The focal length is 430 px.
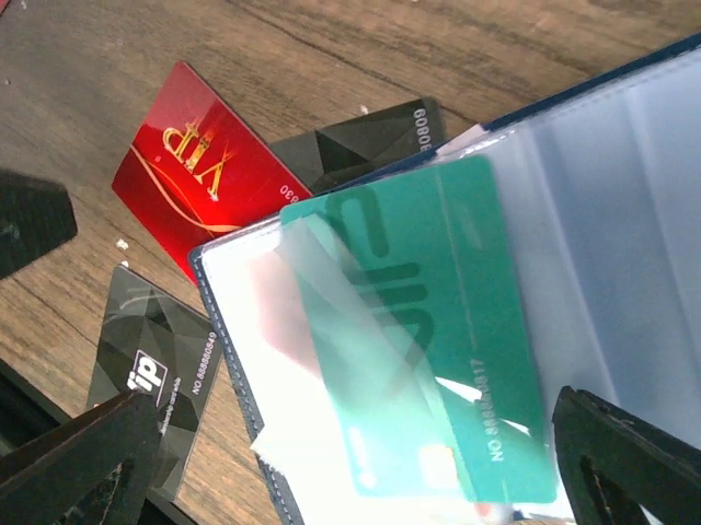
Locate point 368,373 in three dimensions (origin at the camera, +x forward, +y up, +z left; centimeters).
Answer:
(11.3, -2.9, -0.5)

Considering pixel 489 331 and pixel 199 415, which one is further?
pixel 199 415

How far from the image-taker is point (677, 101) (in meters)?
0.080

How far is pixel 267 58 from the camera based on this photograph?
0.122 meters

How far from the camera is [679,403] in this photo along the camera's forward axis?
9.2 cm

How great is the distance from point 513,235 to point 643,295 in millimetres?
29

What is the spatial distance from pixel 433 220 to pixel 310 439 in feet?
0.240

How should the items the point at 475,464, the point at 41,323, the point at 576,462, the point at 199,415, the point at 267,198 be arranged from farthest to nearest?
1. the point at 41,323
2. the point at 199,415
3. the point at 267,198
4. the point at 475,464
5. the point at 576,462

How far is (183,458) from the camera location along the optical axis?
0.166m

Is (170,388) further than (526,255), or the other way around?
(170,388)

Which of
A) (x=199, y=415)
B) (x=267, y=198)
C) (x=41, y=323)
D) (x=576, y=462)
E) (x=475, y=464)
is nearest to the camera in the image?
(x=576, y=462)

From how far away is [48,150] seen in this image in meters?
0.161

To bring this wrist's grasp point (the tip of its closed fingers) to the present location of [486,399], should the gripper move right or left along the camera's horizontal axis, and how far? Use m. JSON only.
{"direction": "right", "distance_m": 0.032}

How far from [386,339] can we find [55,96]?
0.149m

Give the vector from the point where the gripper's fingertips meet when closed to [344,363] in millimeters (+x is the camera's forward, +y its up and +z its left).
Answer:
(20, 7, 3)

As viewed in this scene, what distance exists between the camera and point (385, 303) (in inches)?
4.20

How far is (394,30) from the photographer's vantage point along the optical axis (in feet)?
0.354

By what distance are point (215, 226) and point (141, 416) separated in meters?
0.067

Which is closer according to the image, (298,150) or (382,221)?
(382,221)

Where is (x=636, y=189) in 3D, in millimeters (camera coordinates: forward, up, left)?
(85, 15, -58)

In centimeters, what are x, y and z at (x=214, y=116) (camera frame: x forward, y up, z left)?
(13.1, 4.5, 4.1)

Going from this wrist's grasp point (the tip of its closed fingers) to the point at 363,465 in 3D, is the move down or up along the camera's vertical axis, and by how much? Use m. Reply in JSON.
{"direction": "down", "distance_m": 0.023}

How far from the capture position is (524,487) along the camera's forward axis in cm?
10.3

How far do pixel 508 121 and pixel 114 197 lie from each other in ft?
0.439

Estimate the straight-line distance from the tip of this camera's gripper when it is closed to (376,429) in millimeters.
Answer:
24

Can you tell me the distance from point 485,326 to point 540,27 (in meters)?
0.069

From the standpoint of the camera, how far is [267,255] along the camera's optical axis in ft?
0.383
